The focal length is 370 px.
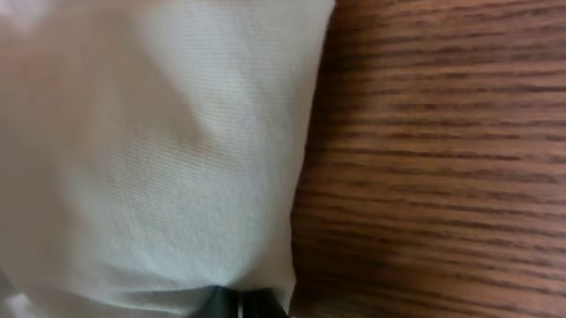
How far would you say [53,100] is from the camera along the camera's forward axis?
0.081m

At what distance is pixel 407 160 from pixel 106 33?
67 mm

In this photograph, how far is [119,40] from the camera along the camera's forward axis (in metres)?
0.076

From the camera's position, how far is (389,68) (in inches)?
2.78

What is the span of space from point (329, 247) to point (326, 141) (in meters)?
0.025

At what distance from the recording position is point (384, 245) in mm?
81

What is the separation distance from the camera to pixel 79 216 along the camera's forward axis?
0.085m

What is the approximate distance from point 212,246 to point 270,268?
1.5cm

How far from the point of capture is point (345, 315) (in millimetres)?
90

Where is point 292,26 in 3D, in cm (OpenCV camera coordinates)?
(0.2, -2.4, 6.9)

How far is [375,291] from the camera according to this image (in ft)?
0.278

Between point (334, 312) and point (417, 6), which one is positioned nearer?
point (417, 6)

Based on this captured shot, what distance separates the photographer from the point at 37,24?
8.3cm

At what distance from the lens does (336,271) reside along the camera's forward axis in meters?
0.087

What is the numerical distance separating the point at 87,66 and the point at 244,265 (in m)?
0.056

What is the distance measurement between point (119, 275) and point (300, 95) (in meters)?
0.060

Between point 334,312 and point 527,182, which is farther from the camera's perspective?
point 334,312

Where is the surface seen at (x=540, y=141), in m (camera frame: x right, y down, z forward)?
(0.042, -0.003, 0.064)

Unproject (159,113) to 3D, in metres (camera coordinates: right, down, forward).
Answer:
(-0.026, -0.009, 0.076)
